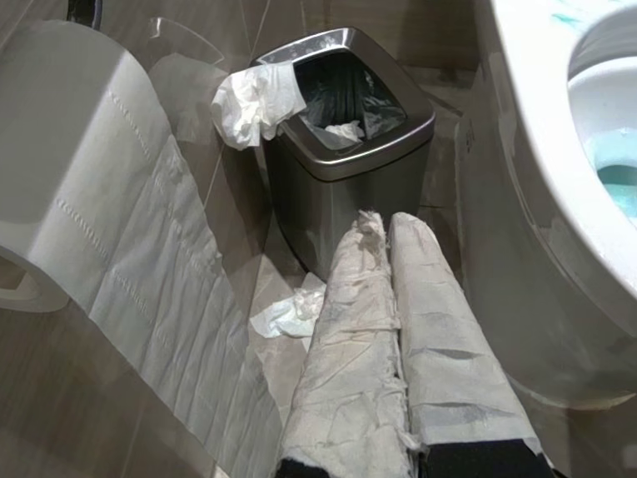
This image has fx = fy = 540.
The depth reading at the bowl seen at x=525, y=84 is four hundred ninety-one millimetres.
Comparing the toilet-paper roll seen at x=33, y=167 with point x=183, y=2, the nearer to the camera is the toilet-paper roll seen at x=33, y=167.
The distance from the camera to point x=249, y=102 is six hundred forty-nine millimetres.
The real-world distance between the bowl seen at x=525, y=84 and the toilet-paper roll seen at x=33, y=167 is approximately four hundred twenty-eight millimetres.
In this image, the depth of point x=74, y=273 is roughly two hundred six millimetres.
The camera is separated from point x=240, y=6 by six hundred eighty-one millimetres.
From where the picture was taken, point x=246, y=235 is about eight hundred five millimetres away.
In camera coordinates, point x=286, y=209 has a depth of seven hundred seventy-four millimetres.
